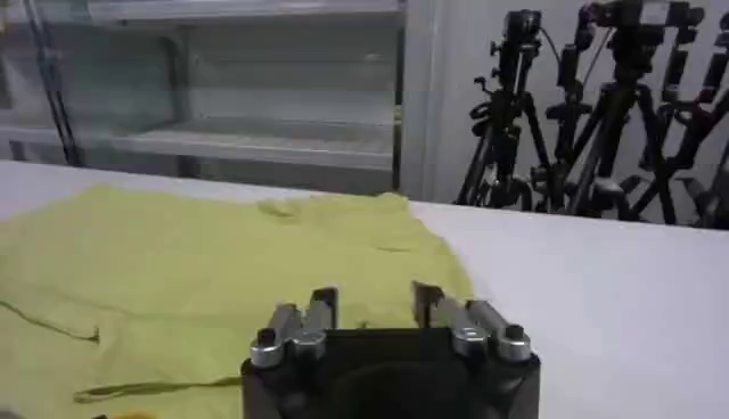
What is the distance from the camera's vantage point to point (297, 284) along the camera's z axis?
0.312 metres

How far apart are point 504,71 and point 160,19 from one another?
3.009 feet

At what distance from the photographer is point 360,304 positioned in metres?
0.284

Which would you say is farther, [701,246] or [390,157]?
[390,157]

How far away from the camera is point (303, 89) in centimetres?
130.7

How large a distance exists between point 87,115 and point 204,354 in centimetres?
118.4

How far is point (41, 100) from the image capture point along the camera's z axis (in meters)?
1.635

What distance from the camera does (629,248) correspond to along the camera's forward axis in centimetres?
37.1

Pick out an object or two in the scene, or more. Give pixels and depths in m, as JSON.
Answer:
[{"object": "shirt", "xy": [204, 262], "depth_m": 0.343}]

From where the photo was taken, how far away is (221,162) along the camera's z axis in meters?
1.469

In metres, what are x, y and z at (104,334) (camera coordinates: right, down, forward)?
(-0.180, 0.080, 0.254)

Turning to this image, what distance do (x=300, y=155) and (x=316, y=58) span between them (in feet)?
1.507

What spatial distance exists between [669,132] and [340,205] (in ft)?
3.693

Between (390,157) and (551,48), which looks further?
(551,48)

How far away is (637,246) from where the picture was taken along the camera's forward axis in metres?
0.376

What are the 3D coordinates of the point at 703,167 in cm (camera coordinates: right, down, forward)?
(99.9, -14.5, 111.5)

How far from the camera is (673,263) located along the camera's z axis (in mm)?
345

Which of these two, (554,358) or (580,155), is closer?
(554,358)
